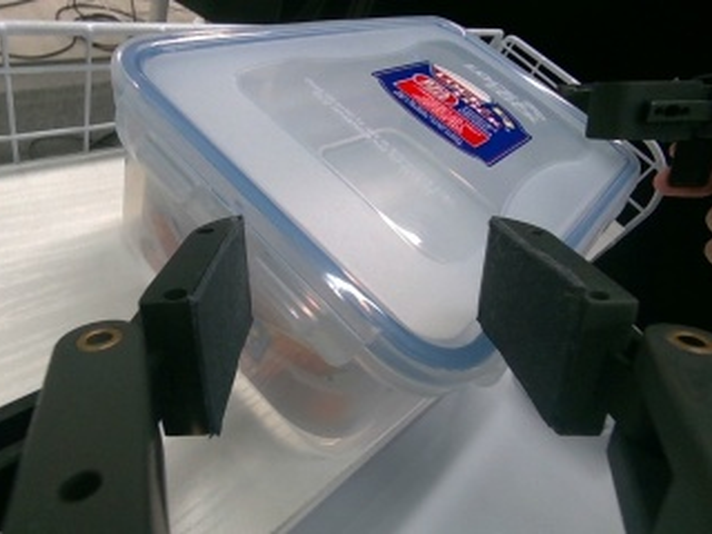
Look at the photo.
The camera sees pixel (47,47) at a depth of 1.52 meters.
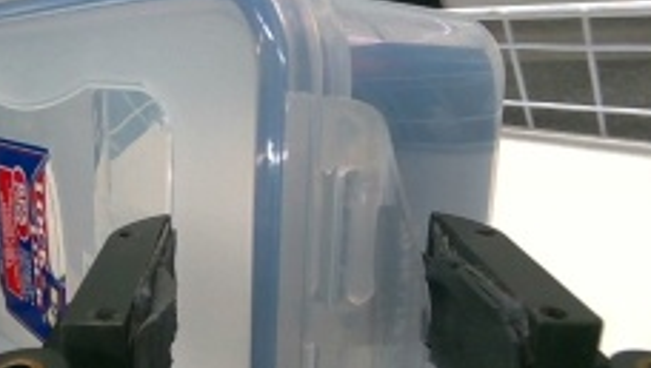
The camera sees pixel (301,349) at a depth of 0.09 meters.
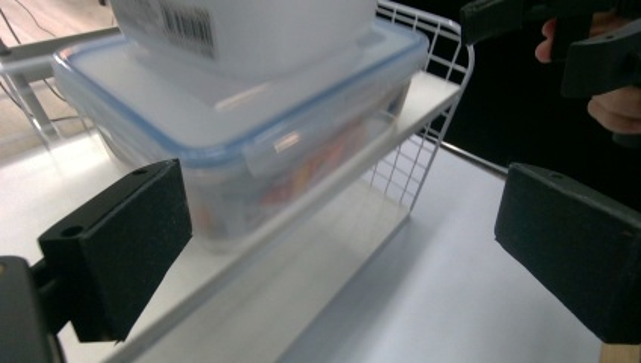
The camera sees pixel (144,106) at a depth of 0.13 meters.
